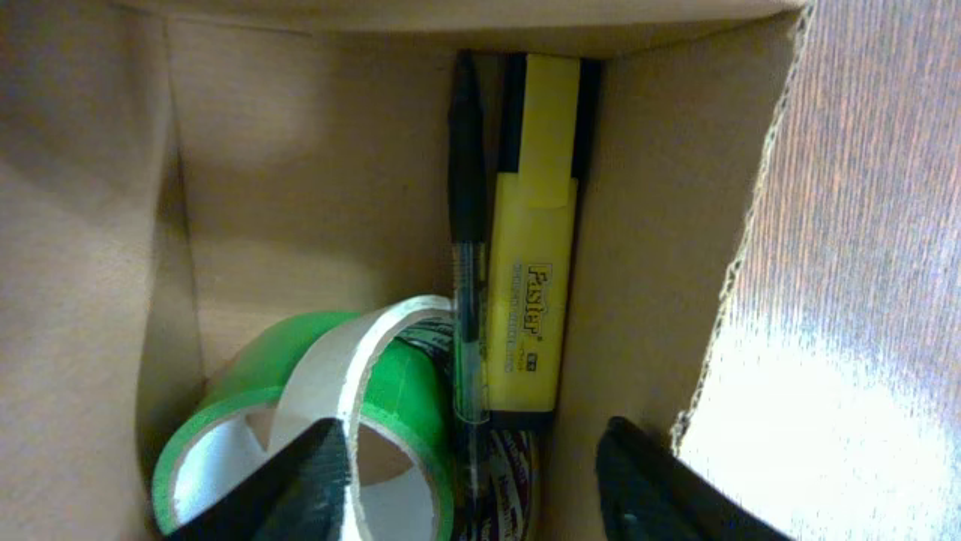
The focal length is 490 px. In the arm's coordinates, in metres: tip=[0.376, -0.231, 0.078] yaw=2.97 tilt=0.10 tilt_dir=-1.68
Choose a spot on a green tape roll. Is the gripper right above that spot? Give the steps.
Green tape roll: pixel (406, 397)
Spot straight below the gripper: (480, 315)
Error right in the picture ~ -0.021 m
Error up in the picture ~ -0.018 m
Picture right, in the arm's axes = (cos(yaw), sin(yaw)) = (cos(2.97), sin(2.97)) = (-0.985, 0.171)
Picture up, in the arm's axes = (-sin(yaw), cos(yaw)) = (-0.171, -0.985)
Move = error right * picture right + error up * picture up = -0.021 * (-0.985, 0.171) + (-0.018) * (-0.171, -0.985) = (0.024, 0.014) m
Goal = tip + move = (0.376, -0.231) + (0.024, 0.014) = (0.400, -0.217) m
Length of the move = sqrt(0.024**2 + 0.014**2) = 0.028 m
Lined up (within 0.02 m)? 0.028 >= 0.02, so no
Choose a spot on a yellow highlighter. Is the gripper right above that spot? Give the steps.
Yellow highlighter: pixel (545, 80)
Spot straight below the gripper: (480, 315)
Error right in the picture ~ 0.017 m
Error up in the picture ~ 0.068 m
Picture right, in the arm's axes = (cos(yaw), sin(yaw)) = (cos(2.97), sin(2.97)) = (-0.985, 0.171)
Picture up, in the arm's axes = (-sin(yaw), cos(yaw)) = (-0.171, -0.985)
Move = error right * picture right + error up * picture up = 0.017 * (-0.985, 0.171) + 0.068 * (-0.171, -0.985) = (-0.028, -0.064) m
Goal = tip + move = (0.376, -0.231) + (-0.028, -0.064) = (0.348, -0.295) m
Length of the move = sqrt((-0.028)**2 + (-0.064)**2) = 0.070 m
Lined up (within 0.02 m)? 0.070 >= 0.02, so no
